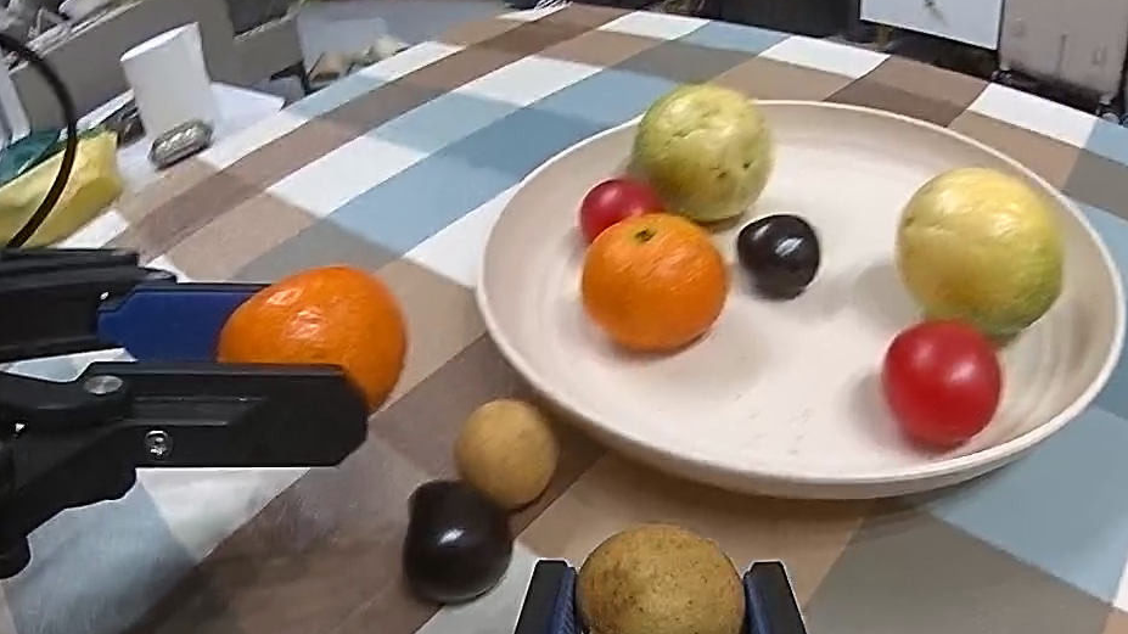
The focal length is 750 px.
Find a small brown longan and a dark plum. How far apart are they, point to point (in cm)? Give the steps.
Small brown longan: at (662, 612), depth ~ 10.6 cm
Dark plum: at (455, 542), depth ~ 15.5 cm
Difference across the image ~ 4.4 cm
Depth difference = 15.5 - 10.6 = 4.9 cm
Distance = sqrt(difference across the image**2 + depth difference**2) = sqrt(4.4**2 + 4.9**2) = 6.6 cm
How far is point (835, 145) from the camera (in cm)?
28.5
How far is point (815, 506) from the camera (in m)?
0.179
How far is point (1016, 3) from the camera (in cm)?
132.6
